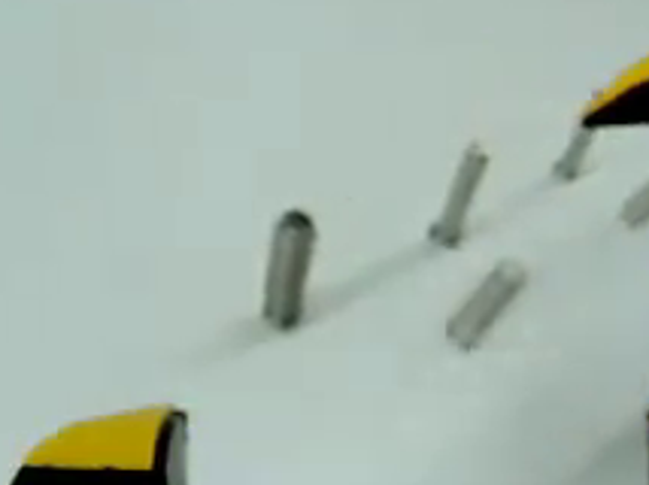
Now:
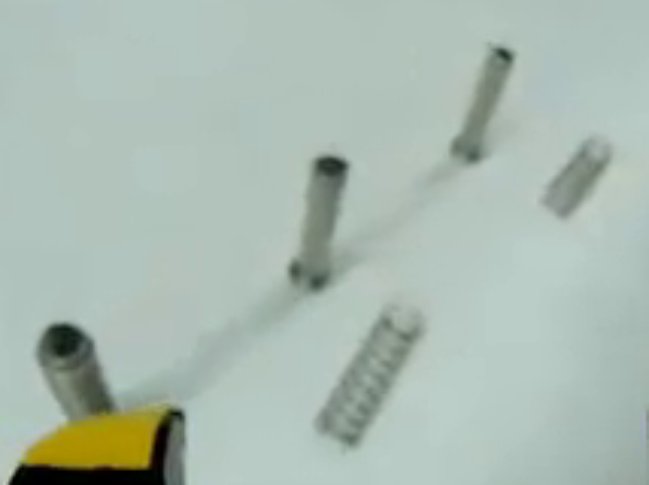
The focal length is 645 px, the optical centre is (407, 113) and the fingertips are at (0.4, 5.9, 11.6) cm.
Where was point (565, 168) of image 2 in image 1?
[638, 193]
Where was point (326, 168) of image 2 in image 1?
[471, 157]
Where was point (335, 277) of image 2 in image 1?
[464, 240]
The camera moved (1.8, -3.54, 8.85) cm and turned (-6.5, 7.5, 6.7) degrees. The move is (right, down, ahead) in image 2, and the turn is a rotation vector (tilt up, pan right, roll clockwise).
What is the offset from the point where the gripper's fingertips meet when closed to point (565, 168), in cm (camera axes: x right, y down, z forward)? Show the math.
Same point in image 1: (638, 193)
Lens distortion: small
With the camera's turn undone = (638, 193) rotated by (6.5, -7.5, -6.7) degrees = (549, 96)
Shift in y = 96 - 168 = -72 px
Pixels from centre = 96 - 113 = -17 px
Depth = (focal length * move down - pixels from centre * move ahead) / shift = (645 * (-3.54) - (-17) * 8.85) / (-72) = (-2283.3 - (-150.45)) / (-72) = -2132.85 / (-72) = 29.6 cm
Right of the camera ~ 7.4 cm
Down from the camera ~ 2.6 cm
From the fingertips = (right, down, depth) - fingertips = (7.4, 2.6, 29.6) - (0.4, 5.9, 11.6) = (7.0, -3.3, 18.0) cm
Is that point where the fingertips would close? no
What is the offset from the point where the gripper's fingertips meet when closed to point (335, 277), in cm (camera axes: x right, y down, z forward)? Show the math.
Same point in image 1: (464, 240)
Lens distortion: small
With the camera's turn undone = (464, 240) rotated by (6.5, -7.5, -6.7) degrees = (389, 163)
Shift in y = 163 - 277 = -114 px
Pixels from centre = 163 - 113 = 50 px
Depth = (focal length * move down - pixels from centre * move ahead) / shift = (645 * (-3.54) - 50 * 8.85) / (-114) = (-2283.3 - 442.5) / (-114) = -2725.8 / (-114) = 23.9 cm
Right of the camera = (x - centre x) * depth / focal length = (335 - 407) * 23.9 / 645 = -2.7 cm
Down from the camera = (y - centre y) * depth / focal length = (277 - 113) * 23.9 / 645 = 6.1 cm
From the fingertips = (right, down, depth) - fingertips = (-2.7, 6.1, 23.9) - (0.4, 5.9, 11.6) = (-3.1, 0.2, 12.3) cm
Is that point where the fingertips would close? no
